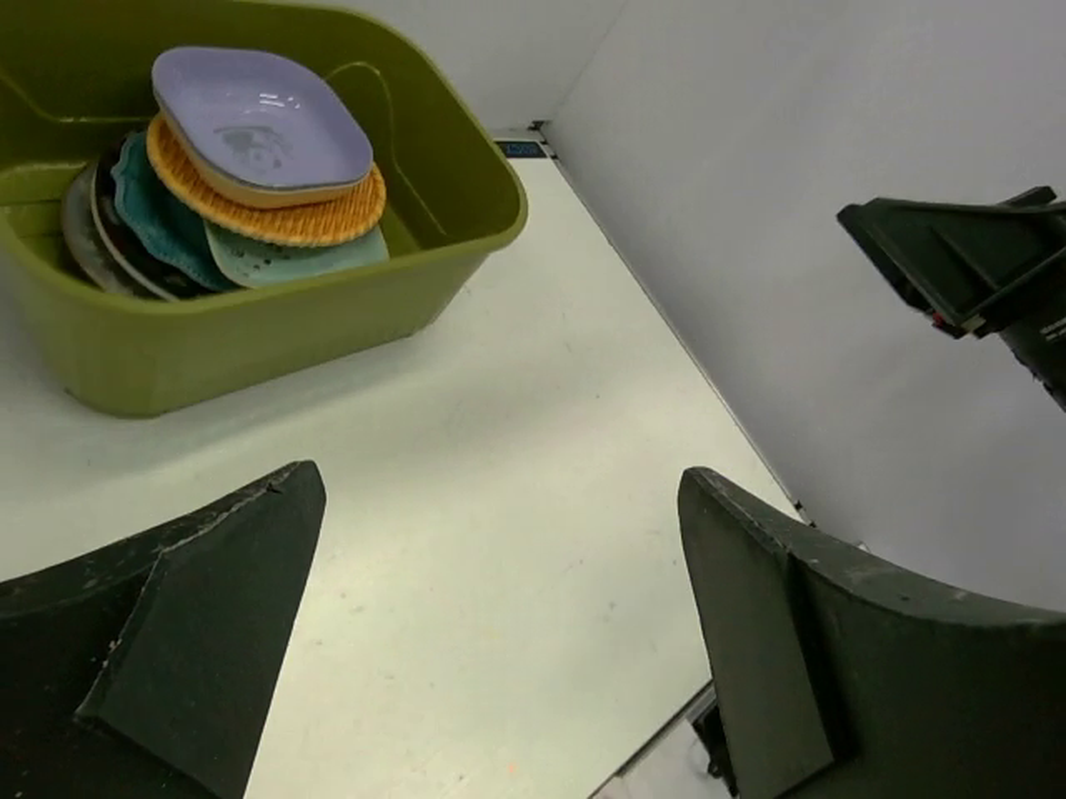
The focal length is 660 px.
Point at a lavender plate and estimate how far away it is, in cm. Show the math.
Location: (254, 117)
Edge pixels: (166, 115), (360, 128)
Size in pixels = sqrt((360 - 166)^2 + (128 - 115)^2) = 194 px
Real size ≈ 14.7 cm
Distance = focal length * real size / size in pixels = 660 * 14.7 / 194 = 50.0 cm
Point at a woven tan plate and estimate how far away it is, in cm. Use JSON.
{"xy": [330, 223], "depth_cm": 49.4}
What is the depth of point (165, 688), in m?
0.086
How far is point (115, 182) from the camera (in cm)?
46.8
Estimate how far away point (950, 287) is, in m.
0.338
